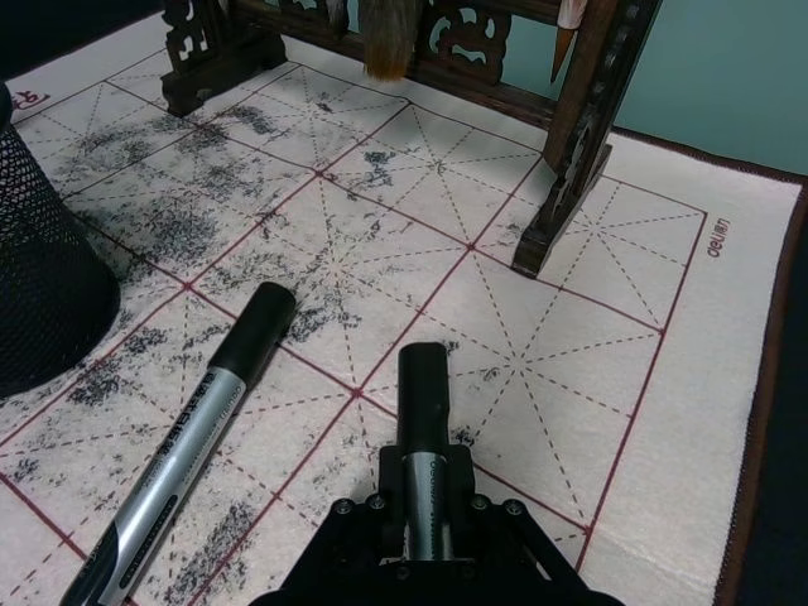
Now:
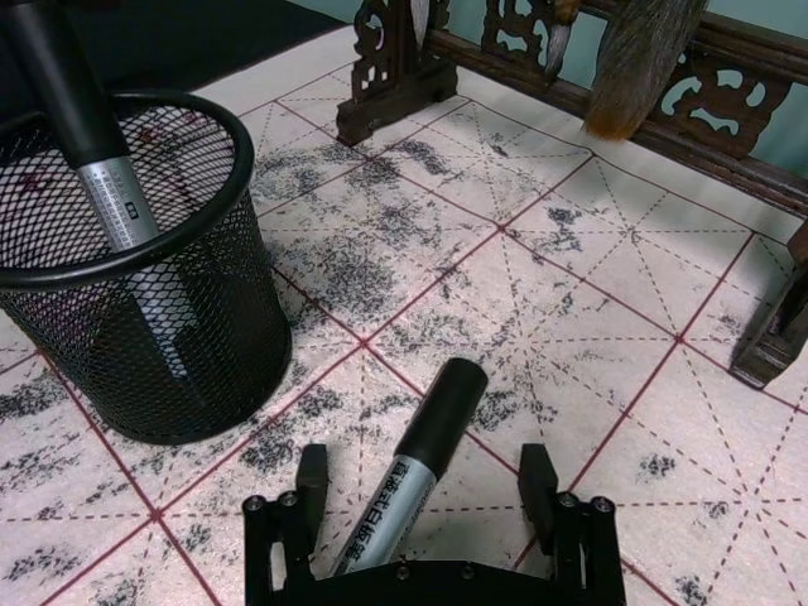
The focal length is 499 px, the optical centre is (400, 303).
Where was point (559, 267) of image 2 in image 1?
[371, 200]
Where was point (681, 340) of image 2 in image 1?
[472, 247]
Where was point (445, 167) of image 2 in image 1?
[272, 126]
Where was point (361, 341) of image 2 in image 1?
[185, 284]
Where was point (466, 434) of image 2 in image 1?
[280, 348]
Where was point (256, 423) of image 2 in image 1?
[84, 367]
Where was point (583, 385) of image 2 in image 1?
[385, 294]
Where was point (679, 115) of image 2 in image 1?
[443, 52]
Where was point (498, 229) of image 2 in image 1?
[316, 174]
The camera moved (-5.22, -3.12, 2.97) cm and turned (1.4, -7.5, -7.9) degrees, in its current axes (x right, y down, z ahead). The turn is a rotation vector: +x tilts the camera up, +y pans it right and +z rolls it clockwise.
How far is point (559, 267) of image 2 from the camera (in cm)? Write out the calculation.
Same point in image 1: (371, 200)
Lens distortion: small
Without the rotation = (371, 200) rotated by (-1.4, 7.5, 7.9) degrees = (450, 214)
Shift in x = 450 - 559 = -109 px
Pixels from centre = 450 - 400 = 50 px
Depth = (focal length * move right - pixels from centre * move ahead) / shift = (499 * (-5.22) - 50 * 2.97) / (-109) = (-2604.78 - 148.5) / (-109) = -2753.28 / (-109) = 25.3 cm
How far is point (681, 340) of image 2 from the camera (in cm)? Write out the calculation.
Same point in image 1: (472, 247)
Lens distortion: small
Without the rotation = (472, 247) rotated by (-1.4, 7.5, 7.9) degrees = (546, 273)
Shift in x = 546 - 681 = -135 px
Pixels from centre = 546 - 400 = 146 px
Depth = (focal length * move right - pixels from centre * move ahead) / shift = (499 * (-5.22) - 146 * 2.97) / (-135) = (-2604.78 - 433.62) / (-135) = -3038.4 / (-135) = 22.5 cm
